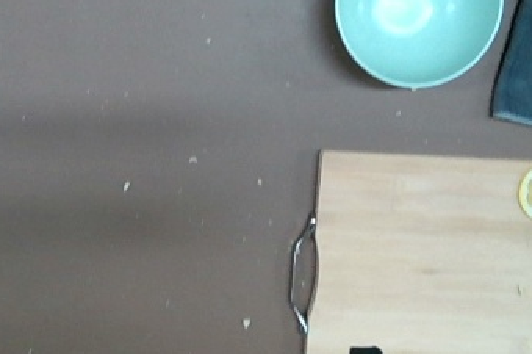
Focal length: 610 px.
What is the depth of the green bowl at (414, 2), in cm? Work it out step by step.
Physical size ≈ 13.1 cm
Opposite edges: (335, 2), (503, 2)
Apparent size = 503 - 335 = 168 px
Depth = focal length × physical size / apparent size = 610 × 13.1 / 168 = 47.6 cm
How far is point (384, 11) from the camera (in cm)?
52.0
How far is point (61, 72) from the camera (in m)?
0.544
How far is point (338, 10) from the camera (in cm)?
49.2
